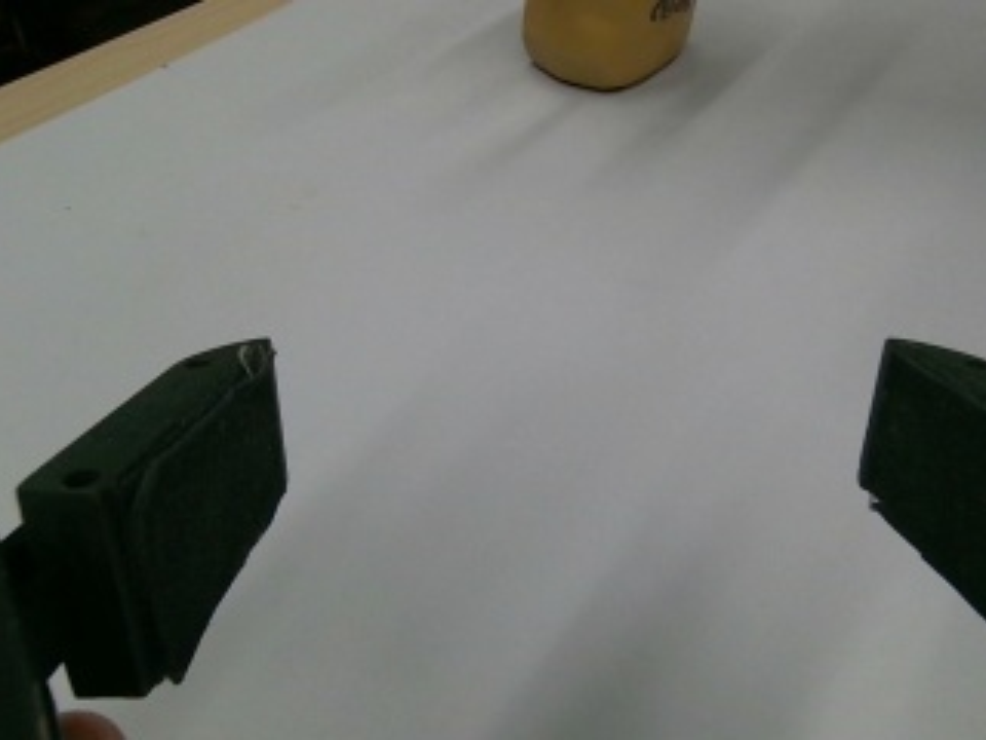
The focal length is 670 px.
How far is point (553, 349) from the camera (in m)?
0.211
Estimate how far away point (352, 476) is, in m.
0.184
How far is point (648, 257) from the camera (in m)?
0.237
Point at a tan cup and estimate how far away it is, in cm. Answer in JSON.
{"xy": [602, 41], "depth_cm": 28.5}
